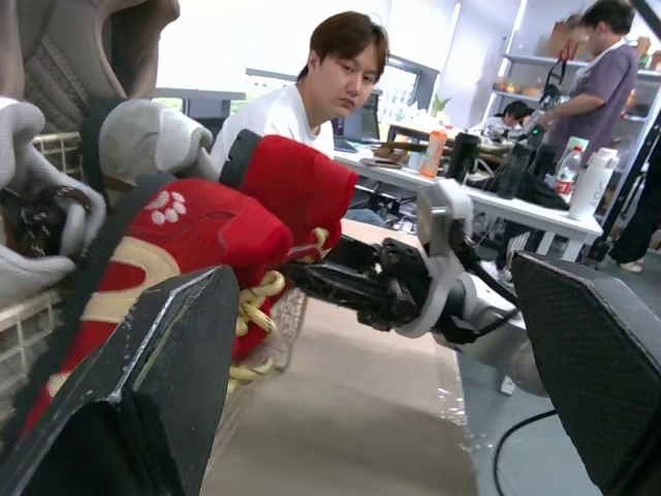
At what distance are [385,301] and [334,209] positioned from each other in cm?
7.7

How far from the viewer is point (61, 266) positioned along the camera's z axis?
6.10 inches

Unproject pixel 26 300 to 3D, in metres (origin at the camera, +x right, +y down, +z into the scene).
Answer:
(-0.115, 0.019, 0.150)

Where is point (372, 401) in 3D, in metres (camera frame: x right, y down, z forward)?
(0.032, 0.130, 0.350)

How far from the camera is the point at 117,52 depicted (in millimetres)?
278

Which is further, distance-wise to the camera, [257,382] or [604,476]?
[257,382]

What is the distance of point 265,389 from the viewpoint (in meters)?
0.337

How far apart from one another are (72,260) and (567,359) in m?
0.172

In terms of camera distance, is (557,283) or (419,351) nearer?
(557,283)

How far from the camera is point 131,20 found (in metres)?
0.259

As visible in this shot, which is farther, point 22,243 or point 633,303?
point 22,243

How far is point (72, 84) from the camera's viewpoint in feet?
0.767

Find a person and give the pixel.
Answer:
[280, 124]

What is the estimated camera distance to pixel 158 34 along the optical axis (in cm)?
27.1

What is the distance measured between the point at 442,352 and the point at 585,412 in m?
0.379

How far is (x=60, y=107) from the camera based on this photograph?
235 mm

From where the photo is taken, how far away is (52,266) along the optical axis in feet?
0.498

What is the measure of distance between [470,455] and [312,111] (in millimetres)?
946
